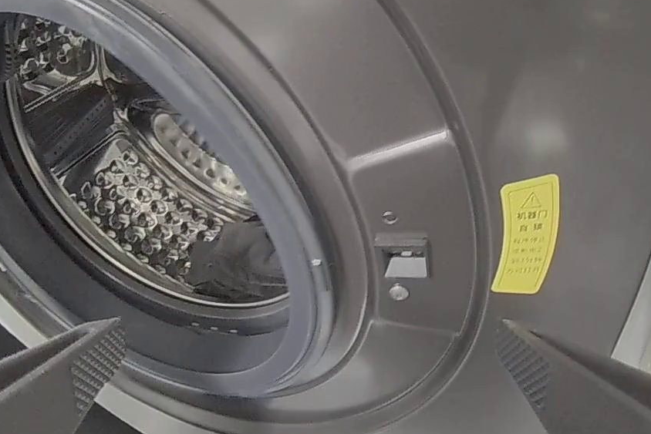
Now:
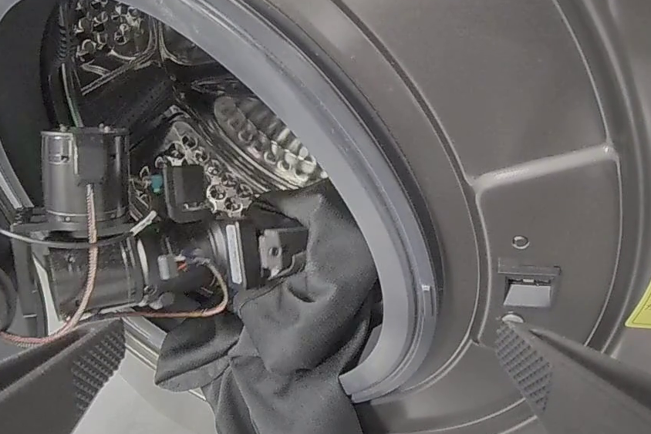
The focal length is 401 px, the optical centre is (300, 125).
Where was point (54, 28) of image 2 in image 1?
[0, 46]
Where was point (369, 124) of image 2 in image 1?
[257, 121]
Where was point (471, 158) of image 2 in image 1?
[340, 145]
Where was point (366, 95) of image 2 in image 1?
[253, 97]
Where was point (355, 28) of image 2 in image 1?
[242, 44]
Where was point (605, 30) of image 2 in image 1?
[425, 36]
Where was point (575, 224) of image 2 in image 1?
[432, 199]
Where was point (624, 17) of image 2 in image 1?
[438, 25]
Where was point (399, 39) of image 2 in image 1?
[274, 51]
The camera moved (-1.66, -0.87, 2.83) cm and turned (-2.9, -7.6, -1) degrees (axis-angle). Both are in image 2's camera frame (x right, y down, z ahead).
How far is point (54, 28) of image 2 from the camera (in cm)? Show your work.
Match in image 1: (0, 46)
Lens distortion: too large to triangulate
Depth ≈ 24.3 cm
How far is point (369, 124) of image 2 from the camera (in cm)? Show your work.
Match in image 1: (257, 121)
Lens distortion: small
Corrected for the turn = (257, 121) rotated by (2.9, 7.6, 1) degrees = (311, 100)
Disparity in x = 311 − 369 = -58 px
Pixels from centre = 311 − 300 = 11 px
Depth = (focal length × move right − pixels from centre × move ahead) ÷ disparity = (401 × (-1.66) − 11 × 2.83) ÷ (-58) = (-665.66 − 31.13) ÷ (-58) = -696.79 ÷ (-58) = 12.0 cm
